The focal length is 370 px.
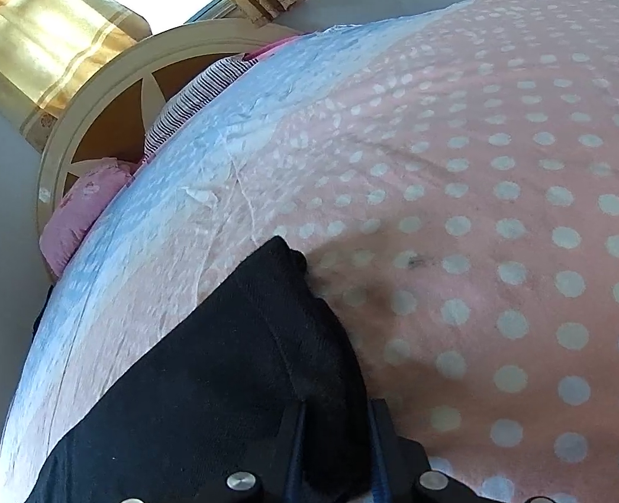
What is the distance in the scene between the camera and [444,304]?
0.393ft

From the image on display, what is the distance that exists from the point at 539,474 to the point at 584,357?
3.7cm

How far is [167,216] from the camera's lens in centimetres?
51.5

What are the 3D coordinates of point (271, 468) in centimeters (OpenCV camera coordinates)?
(-1.0, 5.2, 7.6)

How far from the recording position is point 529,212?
119 mm

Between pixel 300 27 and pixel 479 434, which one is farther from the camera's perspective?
pixel 300 27

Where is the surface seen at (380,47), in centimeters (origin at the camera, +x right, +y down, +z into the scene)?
(8.5, -27.1, 41.5)

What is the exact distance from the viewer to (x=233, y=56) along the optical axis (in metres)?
1.559

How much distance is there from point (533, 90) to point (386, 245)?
0.124 meters

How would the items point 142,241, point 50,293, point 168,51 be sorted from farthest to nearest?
point 50,293
point 168,51
point 142,241

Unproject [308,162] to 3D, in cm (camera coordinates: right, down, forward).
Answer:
(-0.2, -6.5, 26.0)

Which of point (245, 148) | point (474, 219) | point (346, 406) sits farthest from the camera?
point (245, 148)

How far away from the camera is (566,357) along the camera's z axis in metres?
0.085

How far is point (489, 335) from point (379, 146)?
0.134 meters

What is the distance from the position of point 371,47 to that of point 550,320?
1.576ft

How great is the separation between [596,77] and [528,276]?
0.458ft

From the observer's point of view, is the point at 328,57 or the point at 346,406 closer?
the point at 346,406

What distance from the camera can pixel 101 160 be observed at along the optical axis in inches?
63.91

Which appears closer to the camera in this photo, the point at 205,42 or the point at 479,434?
the point at 479,434

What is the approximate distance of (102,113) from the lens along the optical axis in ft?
5.133

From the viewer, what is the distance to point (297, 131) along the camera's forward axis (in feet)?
1.138

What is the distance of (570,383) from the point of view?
80mm

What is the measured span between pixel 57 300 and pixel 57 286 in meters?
0.345
